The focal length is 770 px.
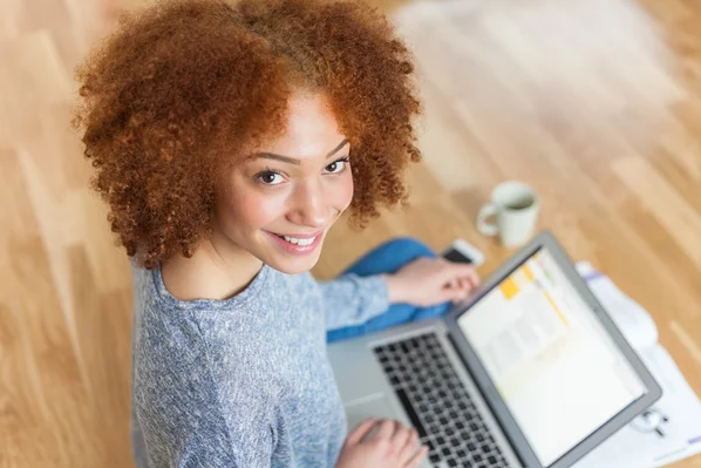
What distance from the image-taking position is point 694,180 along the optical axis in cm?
163

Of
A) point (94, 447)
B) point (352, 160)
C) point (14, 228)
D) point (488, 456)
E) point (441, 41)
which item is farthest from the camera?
point (441, 41)

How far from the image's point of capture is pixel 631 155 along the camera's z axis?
5.55 ft

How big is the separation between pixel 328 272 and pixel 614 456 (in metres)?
0.64

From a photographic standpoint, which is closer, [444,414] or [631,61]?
[444,414]

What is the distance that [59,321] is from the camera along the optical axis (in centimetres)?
151

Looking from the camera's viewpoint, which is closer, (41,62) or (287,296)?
(287,296)

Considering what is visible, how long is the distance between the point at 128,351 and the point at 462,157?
0.82 meters

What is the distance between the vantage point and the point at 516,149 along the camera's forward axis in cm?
173

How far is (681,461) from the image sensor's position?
116 cm

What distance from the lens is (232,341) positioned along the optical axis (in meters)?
0.77

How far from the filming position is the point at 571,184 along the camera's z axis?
164cm

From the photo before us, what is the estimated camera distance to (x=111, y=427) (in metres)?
1.37

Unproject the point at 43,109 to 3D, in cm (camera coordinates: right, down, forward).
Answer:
(-76, -31, 192)

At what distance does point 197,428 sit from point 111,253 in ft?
3.07

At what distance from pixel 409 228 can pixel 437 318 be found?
14.9 inches

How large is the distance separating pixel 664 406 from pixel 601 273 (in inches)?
11.6

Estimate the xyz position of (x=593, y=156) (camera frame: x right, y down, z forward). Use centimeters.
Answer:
(54, -17, 170)

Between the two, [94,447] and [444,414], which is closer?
[444,414]

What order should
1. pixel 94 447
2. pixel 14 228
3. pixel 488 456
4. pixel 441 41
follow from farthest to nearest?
pixel 441 41
pixel 14 228
pixel 94 447
pixel 488 456

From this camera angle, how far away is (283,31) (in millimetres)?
721

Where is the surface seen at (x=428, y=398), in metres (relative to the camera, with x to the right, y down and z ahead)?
(0.12, 0.25, 1.16)

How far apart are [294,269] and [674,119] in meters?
1.31
